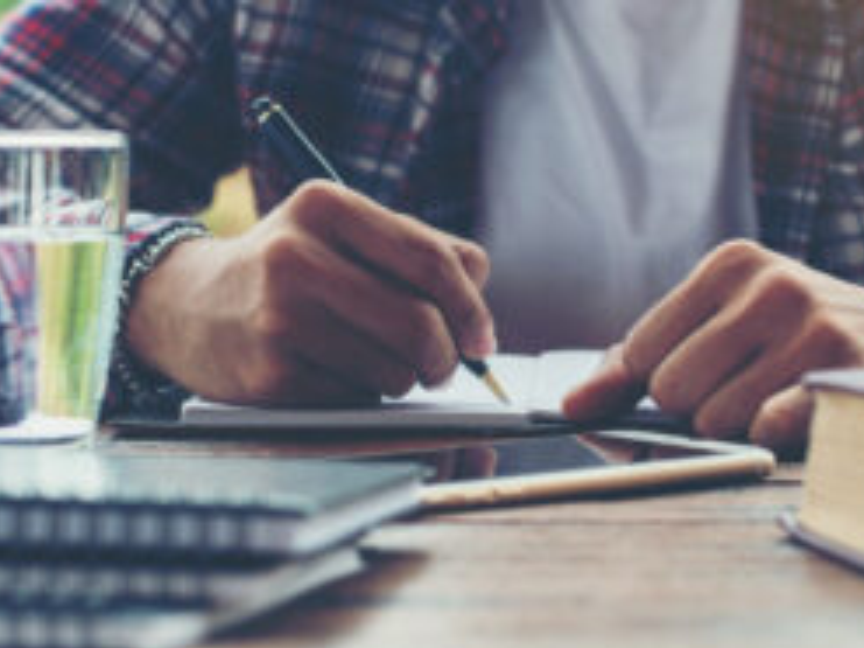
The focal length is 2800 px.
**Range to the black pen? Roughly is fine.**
108 cm

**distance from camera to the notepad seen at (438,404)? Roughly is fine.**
96 cm

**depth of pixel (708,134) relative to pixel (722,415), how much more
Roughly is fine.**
42 cm

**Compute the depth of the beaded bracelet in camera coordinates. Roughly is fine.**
102 cm

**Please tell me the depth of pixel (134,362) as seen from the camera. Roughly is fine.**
103 cm

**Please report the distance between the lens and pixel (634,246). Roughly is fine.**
131 cm

